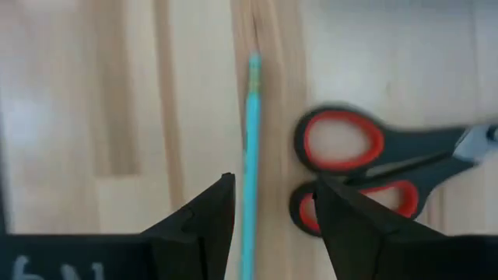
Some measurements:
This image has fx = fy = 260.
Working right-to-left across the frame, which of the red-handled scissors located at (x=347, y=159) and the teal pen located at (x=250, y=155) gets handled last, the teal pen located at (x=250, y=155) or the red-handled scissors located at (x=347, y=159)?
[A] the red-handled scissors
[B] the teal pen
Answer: [B] the teal pen
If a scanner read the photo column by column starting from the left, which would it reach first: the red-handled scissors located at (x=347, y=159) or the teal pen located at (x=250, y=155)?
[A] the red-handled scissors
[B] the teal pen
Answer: [B] the teal pen
